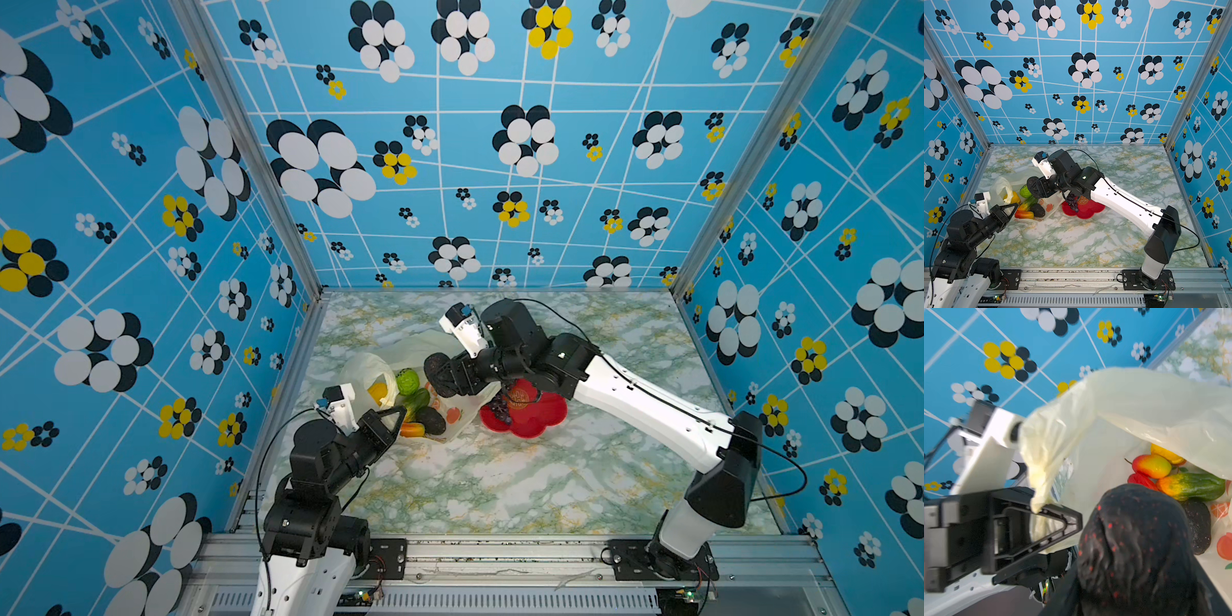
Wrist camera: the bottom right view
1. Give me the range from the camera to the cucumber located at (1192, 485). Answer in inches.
Its depth is about 11.4 in.
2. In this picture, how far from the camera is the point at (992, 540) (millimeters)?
About 188 mm.
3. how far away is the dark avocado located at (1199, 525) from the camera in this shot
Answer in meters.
It's about 0.261 m away.
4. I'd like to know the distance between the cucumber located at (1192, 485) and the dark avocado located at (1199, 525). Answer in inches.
The distance is about 2.5 in.
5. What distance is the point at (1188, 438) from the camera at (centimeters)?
Close to 14.1 cm.
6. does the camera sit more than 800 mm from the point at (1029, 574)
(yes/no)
no
